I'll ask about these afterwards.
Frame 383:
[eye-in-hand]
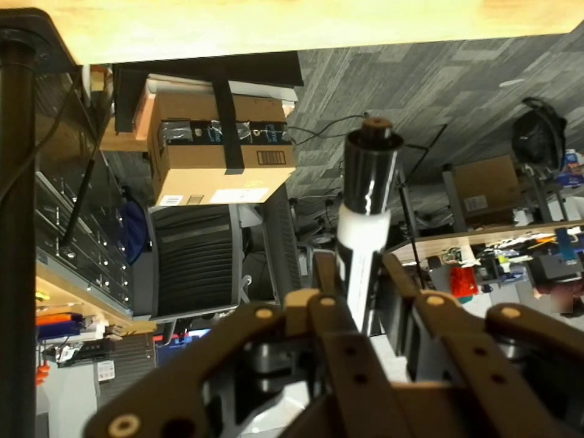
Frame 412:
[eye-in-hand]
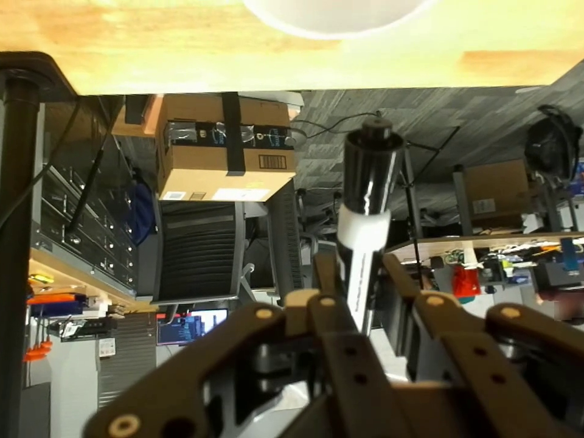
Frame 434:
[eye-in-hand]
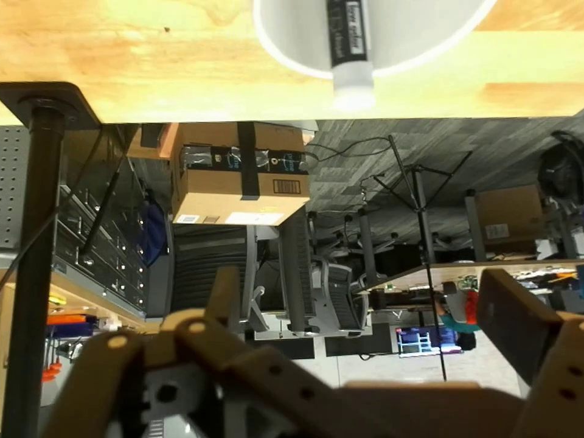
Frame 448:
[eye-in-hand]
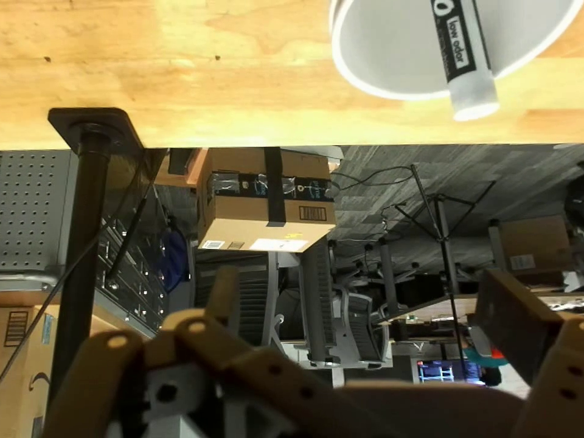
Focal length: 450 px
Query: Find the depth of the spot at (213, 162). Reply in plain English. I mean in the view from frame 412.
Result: About 3.6 feet from the camera.
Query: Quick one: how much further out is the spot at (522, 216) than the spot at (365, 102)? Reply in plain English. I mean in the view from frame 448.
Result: 10.1 feet more distance.
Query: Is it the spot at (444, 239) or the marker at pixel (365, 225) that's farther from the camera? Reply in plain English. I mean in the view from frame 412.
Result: The spot at (444, 239) is farther.
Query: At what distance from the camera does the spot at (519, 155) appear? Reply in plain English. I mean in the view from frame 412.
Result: About 11.5 feet.
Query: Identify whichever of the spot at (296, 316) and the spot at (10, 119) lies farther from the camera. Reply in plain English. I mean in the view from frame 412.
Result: The spot at (10, 119) is the more distant one.
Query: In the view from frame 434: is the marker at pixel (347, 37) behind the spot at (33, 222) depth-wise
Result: No
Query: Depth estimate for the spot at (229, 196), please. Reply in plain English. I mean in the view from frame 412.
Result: The camera is 4.3 feet from the spot at (229, 196).
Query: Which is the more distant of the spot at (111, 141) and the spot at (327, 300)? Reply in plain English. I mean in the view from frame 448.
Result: The spot at (327, 300).
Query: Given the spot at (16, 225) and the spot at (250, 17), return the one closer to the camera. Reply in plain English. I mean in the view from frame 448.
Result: I'd say the spot at (250, 17).
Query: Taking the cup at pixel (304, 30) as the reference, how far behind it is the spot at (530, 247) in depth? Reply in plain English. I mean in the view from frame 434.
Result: Close to 11.4 feet.
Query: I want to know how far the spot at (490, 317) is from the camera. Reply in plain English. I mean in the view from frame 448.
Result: I'd estimate 0.5 feet.
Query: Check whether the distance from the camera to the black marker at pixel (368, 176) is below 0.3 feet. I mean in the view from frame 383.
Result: No
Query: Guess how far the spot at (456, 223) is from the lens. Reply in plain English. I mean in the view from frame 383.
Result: Approximately 12.0 feet.
